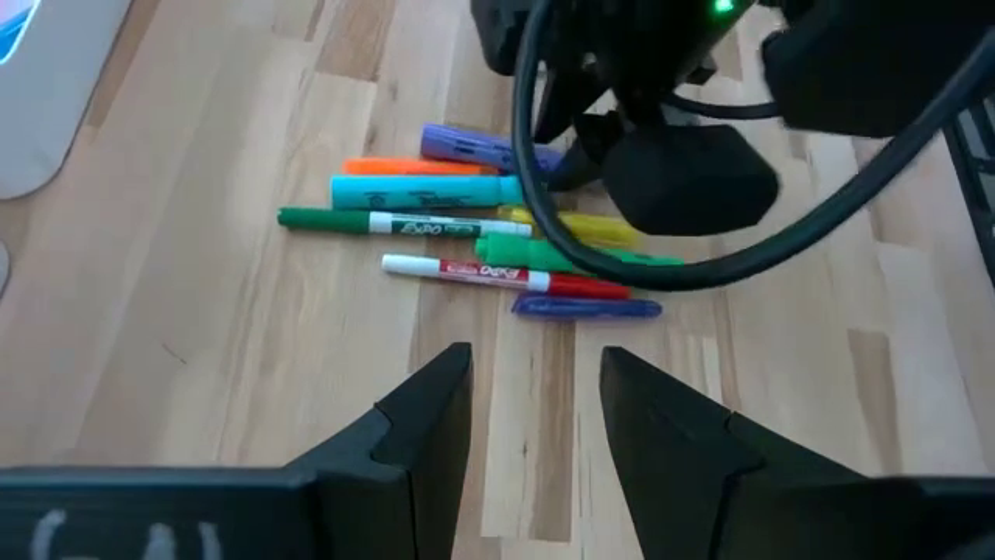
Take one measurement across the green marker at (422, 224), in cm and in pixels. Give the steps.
True span ~ 13.5 cm
Edges: (278, 218), (530, 230)
Apparent span = sqrt((530 - 278)**2 + (230 - 218)**2) = 252 px
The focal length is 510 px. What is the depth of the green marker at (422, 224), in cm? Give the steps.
Depth = focal length * true span / apparent span = 510 * 13.5 / 252 = 27.3 cm
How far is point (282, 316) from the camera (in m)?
0.250
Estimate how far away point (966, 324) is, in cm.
34.0
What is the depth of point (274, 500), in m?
0.035
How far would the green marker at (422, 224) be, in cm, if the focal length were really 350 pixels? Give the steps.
Depth = focal length * true span / apparent span = 350 * 13.5 / 252 = 18.8 cm
